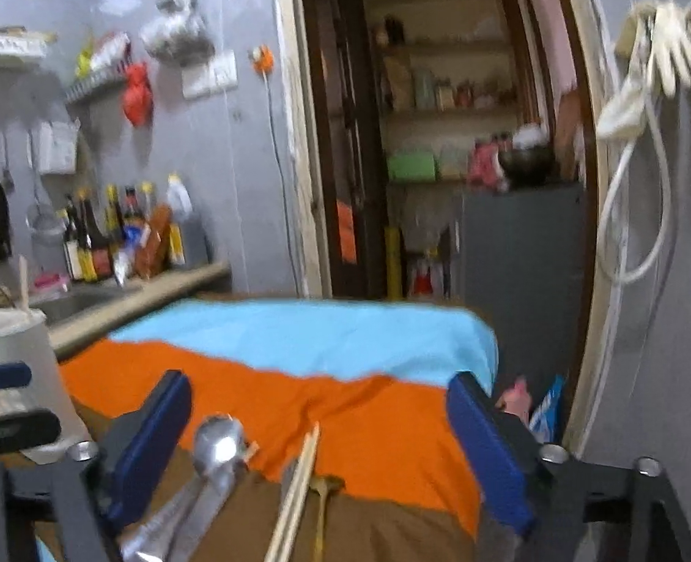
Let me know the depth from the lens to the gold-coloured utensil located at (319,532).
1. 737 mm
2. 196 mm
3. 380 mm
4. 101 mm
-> 2
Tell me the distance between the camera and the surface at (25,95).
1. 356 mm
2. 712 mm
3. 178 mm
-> 2
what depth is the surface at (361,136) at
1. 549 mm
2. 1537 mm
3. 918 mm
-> 2
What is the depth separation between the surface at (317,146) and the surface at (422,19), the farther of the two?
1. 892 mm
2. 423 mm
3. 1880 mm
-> 1
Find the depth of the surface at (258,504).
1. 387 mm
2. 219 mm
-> 2
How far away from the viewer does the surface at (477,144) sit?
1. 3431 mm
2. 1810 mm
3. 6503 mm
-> 2
